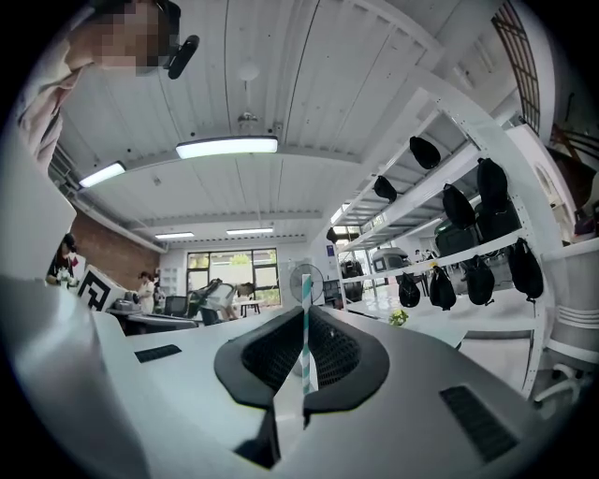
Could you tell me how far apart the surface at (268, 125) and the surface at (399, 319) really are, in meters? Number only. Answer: 2.27
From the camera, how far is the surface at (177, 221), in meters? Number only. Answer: 2.94
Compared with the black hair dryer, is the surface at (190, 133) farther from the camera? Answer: Black hair dryer not visible
